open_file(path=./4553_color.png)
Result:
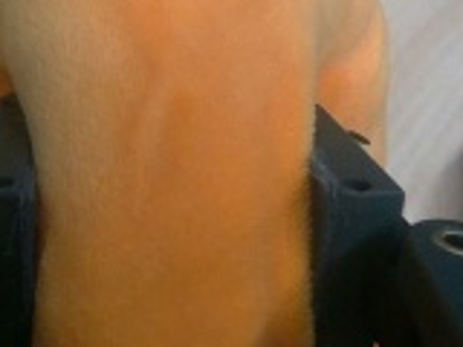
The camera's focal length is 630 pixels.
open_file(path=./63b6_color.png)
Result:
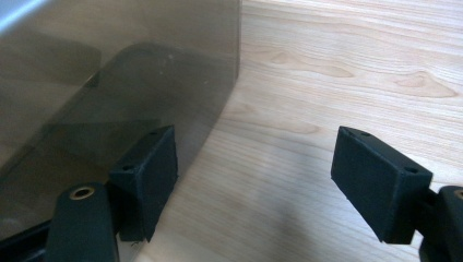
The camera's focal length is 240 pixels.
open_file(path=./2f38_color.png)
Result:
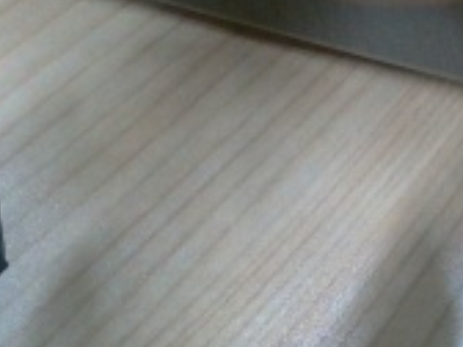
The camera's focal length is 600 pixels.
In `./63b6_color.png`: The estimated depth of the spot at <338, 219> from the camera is 0.127 m.
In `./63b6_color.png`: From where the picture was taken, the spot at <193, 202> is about 0.140 m away.
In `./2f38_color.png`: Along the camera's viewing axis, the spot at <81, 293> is 0.113 m out.
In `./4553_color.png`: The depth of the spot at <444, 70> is 0.239 m.
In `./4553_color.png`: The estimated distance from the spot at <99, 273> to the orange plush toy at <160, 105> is 0.023 m.
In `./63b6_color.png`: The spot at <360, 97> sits 0.169 m from the camera.
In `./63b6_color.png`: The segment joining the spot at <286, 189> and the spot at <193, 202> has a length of 0.055 m.
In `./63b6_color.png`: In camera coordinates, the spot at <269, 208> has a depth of 0.134 m.
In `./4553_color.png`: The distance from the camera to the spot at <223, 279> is 0.081 m.
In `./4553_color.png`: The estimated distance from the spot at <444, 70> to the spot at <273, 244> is 0.175 m.
